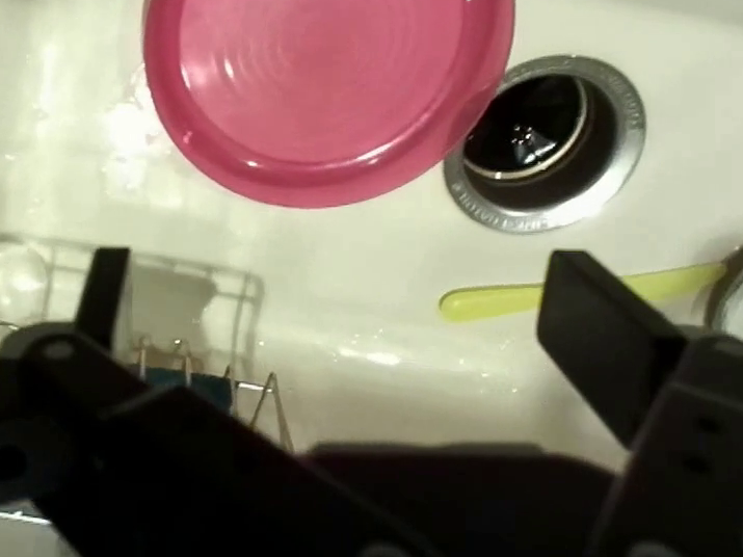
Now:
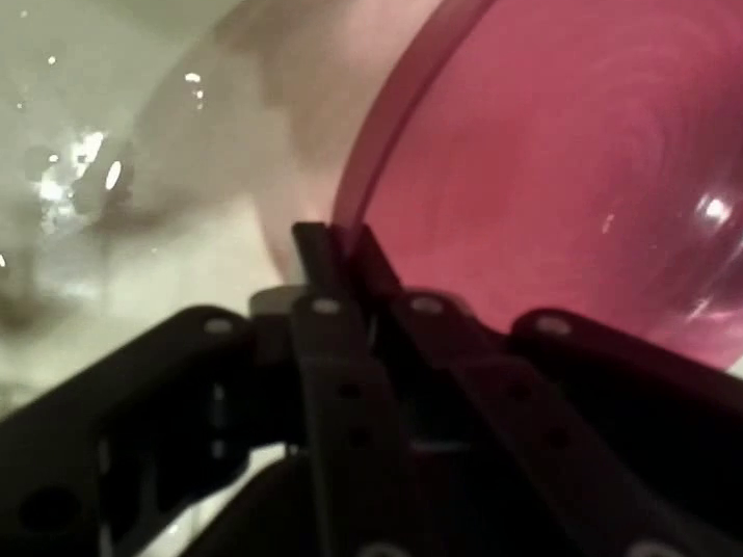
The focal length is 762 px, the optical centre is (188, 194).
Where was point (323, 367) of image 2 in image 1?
on the gripper
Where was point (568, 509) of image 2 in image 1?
on the gripper
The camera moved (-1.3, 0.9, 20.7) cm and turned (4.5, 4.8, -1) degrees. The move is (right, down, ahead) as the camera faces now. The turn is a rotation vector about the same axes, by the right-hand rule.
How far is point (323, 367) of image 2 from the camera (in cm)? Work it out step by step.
In image 1: it moves with the camera, so can't triangulate
Depth ≈ 10.2 cm
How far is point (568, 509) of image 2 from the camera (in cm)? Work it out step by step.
In image 1: it moves with the camera, so can't triangulate
Depth ≈ 7.5 cm
